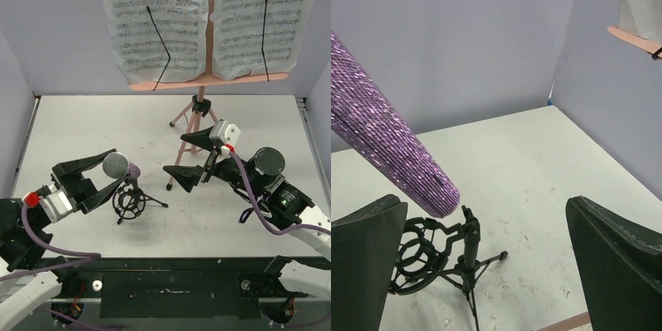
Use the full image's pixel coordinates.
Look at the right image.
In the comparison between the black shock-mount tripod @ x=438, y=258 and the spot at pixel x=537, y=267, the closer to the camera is the black shock-mount tripod @ x=438, y=258.
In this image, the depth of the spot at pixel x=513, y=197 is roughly 66.8 centimeters.
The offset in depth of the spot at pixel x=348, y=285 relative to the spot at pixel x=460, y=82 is -70.1 centimeters.
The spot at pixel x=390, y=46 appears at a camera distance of 64.8 centimeters.
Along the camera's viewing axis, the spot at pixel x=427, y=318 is 46.5 centimeters out.
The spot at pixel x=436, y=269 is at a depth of 34.6 centimeters.
